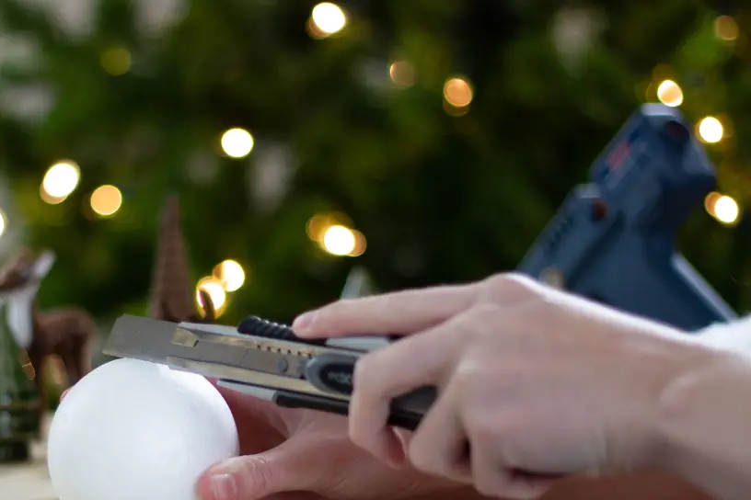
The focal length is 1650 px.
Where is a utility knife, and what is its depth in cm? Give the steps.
Pixel: (265, 360)
Edges: (112, 331), (434, 397)
Apparent span = sqrt((434 - 112)**2 + (397 - 331)**2) = 329 px
Actual span ~ 12.6 cm
Distance from the camera = focal length * actual span / apparent span = 1650 * 12.6 / 329 = 63.2 cm
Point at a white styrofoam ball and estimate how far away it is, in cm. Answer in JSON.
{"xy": [139, 451], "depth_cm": 61.7}
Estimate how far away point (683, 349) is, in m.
0.605
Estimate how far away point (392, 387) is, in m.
0.607
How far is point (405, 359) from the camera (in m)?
0.606
